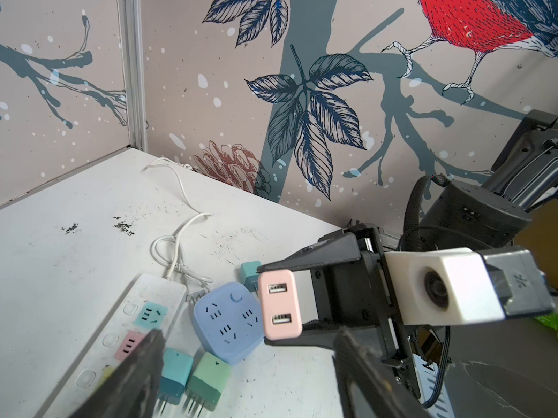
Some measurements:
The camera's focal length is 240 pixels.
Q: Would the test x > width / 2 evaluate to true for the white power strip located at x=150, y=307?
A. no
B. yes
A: A.
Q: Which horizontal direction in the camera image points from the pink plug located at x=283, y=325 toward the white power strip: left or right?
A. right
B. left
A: B.
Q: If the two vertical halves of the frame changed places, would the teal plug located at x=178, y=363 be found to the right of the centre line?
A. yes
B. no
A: A.
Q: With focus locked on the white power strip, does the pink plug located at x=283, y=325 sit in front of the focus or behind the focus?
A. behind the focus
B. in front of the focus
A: B.
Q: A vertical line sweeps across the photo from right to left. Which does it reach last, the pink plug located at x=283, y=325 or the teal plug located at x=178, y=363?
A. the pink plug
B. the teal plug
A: B.
